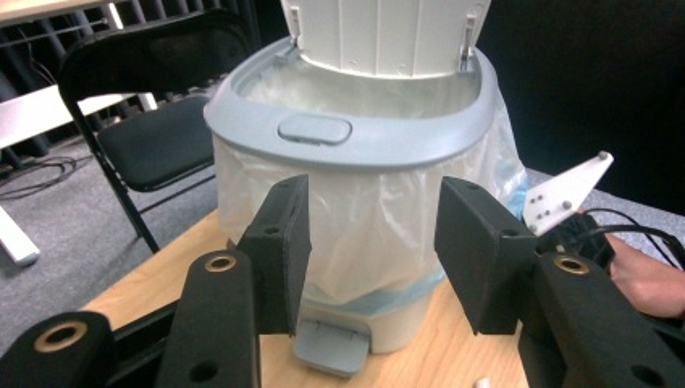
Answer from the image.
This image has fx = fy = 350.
**Question:** Range to the bin at (356, 128)?
**Answer:** 19.0 centimetres

**Question:** From this vantage point, how far off is the grey foot pedal at (331, 346)?
**Answer:** 32.4 centimetres

**Question:** Which is farther away in this picture, the surface at (361, 316) or the surface at (669, 189)?
**Answer:** the surface at (669, 189)

**Question:** I need to know which is nearer the camera, the surface at (485, 128) or the surface at (653, 144).
**Answer:** the surface at (485, 128)

**Question:** What's the depth of the surface at (416, 117) in this frame?
**Answer:** 34.3 centimetres

**Question:** Who is nearer to the camera, the surface at (257, 113) or the surface at (487, 44)?
**Answer:** the surface at (257, 113)

**Question:** How far apart are the grey foot pedal at (331, 346) and the bin at (356, 128) in real space, point to point?
**Answer:** 22.2 centimetres

